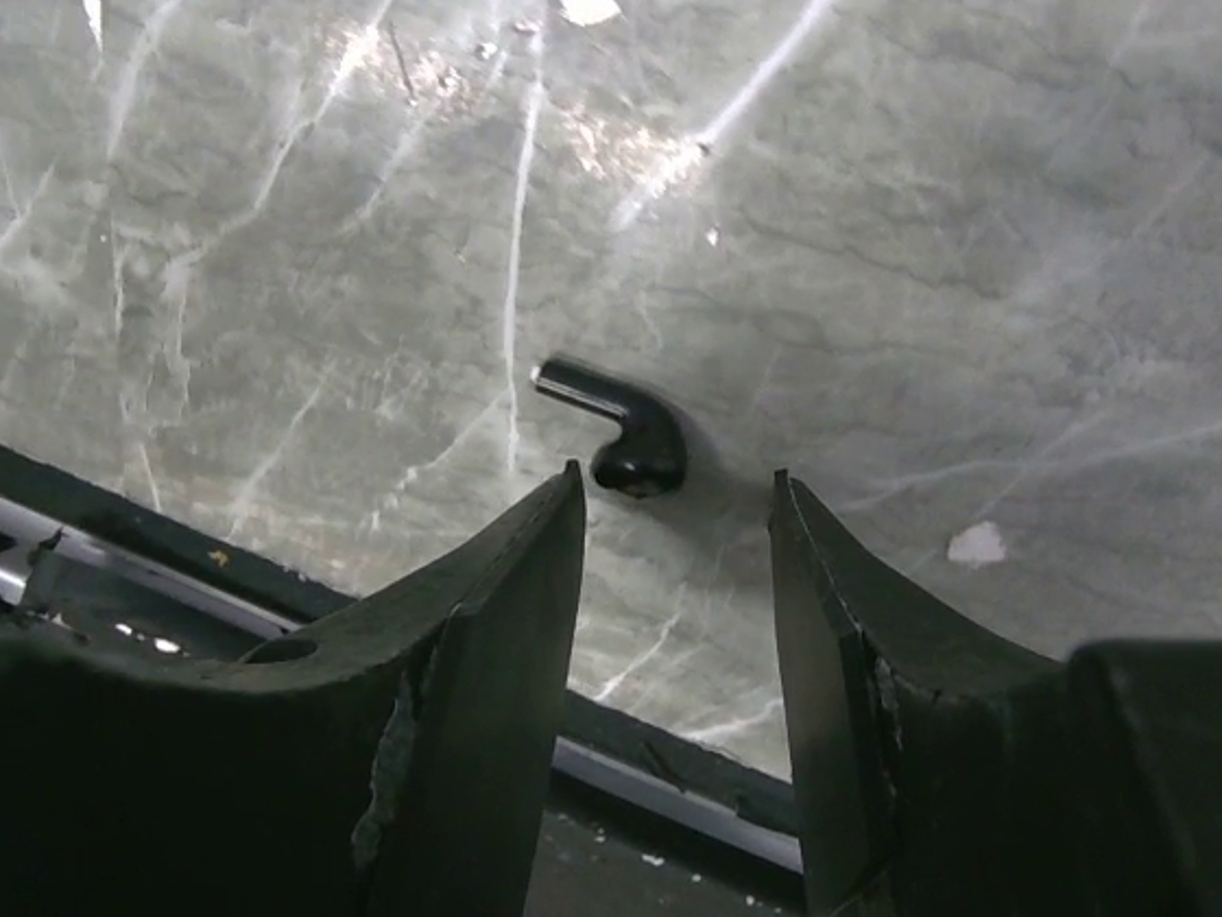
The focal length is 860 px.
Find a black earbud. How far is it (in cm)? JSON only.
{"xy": [642, 463], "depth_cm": 15.1}
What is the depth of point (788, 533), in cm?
11.8
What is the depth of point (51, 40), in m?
0.148
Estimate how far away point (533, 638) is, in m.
0.108
